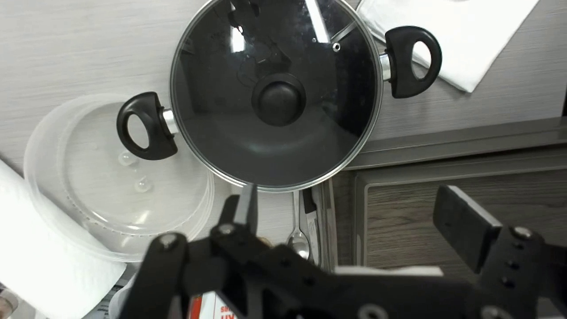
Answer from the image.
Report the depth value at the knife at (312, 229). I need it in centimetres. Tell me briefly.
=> About 56.1 centimeters from the camera.
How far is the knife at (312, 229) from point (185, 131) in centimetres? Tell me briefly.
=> Roughly 28.6 centimeters in a straight line.
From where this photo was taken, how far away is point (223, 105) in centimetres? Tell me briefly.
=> About 38.1 centimeters.
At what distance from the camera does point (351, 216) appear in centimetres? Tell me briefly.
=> I'd estimate 47.7 centimeters.
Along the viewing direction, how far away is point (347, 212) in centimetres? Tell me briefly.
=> Approximately 47.7 centimeters.
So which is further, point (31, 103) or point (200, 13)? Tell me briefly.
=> It's point (31, 103).
